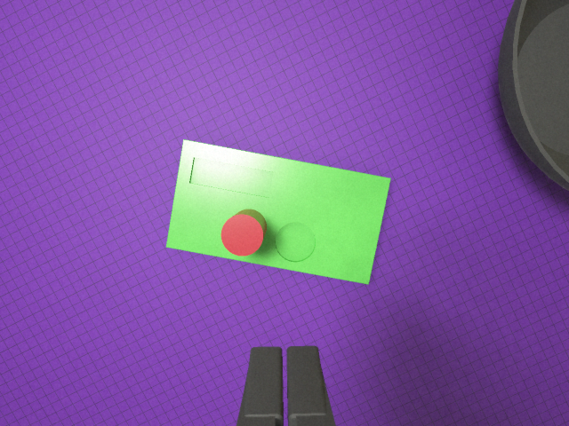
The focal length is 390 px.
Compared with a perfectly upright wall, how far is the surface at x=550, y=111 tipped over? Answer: 90°
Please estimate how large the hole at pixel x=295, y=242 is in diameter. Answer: 3 centimeters
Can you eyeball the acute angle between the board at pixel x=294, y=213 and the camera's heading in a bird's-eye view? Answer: 83°
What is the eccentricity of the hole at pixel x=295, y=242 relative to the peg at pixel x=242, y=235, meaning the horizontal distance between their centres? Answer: 4 centimeters
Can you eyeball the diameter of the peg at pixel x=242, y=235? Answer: 3 centimeters
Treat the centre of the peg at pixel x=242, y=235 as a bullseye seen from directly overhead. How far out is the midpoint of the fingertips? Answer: 3 centimeters
